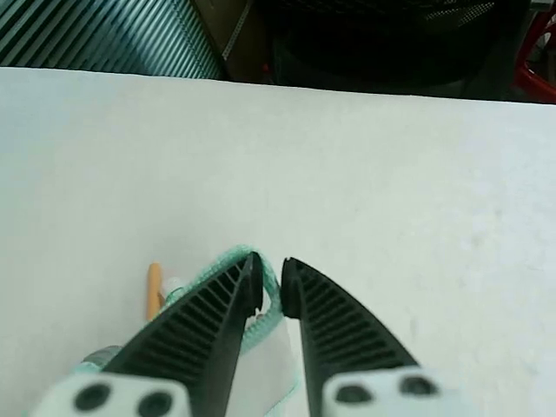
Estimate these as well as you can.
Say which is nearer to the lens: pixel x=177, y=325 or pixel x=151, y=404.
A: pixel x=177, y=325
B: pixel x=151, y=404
B
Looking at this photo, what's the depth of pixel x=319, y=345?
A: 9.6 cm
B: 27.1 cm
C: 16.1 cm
A
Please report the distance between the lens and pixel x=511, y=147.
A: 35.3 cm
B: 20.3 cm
A
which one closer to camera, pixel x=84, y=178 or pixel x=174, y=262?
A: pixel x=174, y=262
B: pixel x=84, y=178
A
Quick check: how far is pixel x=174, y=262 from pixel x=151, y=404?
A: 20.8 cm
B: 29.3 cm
B
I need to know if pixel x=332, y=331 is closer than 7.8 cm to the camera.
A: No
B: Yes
A
